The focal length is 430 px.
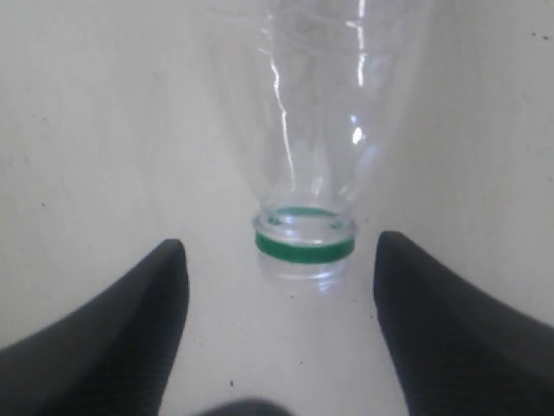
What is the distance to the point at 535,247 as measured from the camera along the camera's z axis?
14.8 cm

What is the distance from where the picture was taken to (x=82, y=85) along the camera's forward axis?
7.04 inches

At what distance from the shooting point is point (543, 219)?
0.144 metres

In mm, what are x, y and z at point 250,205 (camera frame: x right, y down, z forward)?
(-10, -1, 172)

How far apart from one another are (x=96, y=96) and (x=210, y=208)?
2.58 inches

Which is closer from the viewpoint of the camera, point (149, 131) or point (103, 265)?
point (149, 131)

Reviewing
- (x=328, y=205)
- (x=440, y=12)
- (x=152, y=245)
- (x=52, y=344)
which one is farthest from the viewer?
(x=152, y=245)

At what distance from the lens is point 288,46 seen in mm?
149

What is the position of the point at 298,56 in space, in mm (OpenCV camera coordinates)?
(7, -53, 148)

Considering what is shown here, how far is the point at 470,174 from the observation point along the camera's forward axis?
0.480 ft

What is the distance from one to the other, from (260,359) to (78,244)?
3.87 inches

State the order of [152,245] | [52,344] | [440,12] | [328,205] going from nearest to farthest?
[52,344] → [440,12] → [328,205] → [152,245]

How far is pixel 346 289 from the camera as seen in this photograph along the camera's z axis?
0.564 ft

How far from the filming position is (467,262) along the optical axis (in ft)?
0.511

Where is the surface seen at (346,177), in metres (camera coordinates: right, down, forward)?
(0.025, -0.011, 0.158)

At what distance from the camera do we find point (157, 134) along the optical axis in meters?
0.175

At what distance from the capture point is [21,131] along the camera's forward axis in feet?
0.638

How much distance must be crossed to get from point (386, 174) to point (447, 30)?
5.0cm

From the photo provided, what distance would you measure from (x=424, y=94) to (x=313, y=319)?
9.7 cm

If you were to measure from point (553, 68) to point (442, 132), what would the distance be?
3.6 cm

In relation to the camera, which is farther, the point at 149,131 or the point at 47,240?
the point at 47,240

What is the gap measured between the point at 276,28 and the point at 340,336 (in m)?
0.121

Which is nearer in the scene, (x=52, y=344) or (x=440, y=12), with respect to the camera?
(x=52, y=344)
